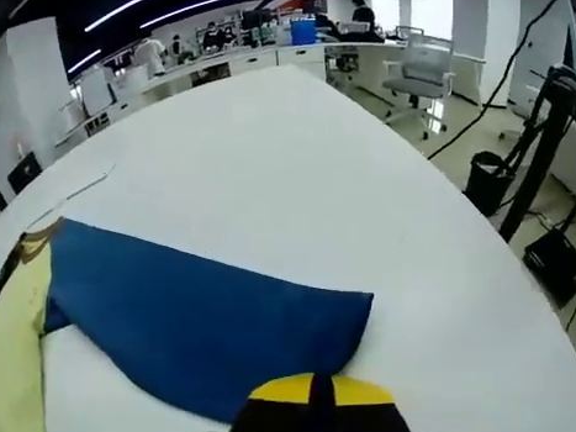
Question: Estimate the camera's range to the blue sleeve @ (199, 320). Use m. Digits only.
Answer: 0.14

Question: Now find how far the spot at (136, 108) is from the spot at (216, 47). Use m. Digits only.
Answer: 3.34

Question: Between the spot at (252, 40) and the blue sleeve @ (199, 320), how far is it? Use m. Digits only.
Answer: 5.51

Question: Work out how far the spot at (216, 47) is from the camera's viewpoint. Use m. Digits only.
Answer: 4.16

